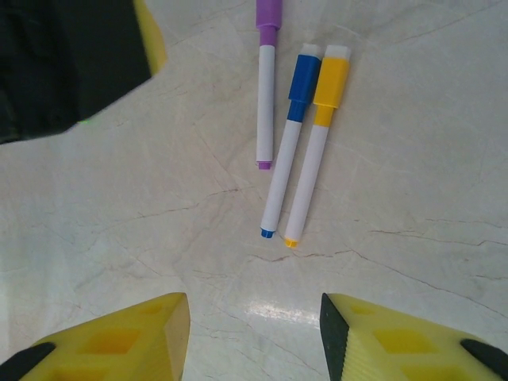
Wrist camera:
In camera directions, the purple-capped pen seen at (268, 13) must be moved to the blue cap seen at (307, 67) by 2.0 cm to the right, 3.5 cm down and 1.0 cm back.
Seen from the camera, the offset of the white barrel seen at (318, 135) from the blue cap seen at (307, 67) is 0.7 cm to the right, 3.5 cm down and 0.4 cm forward.
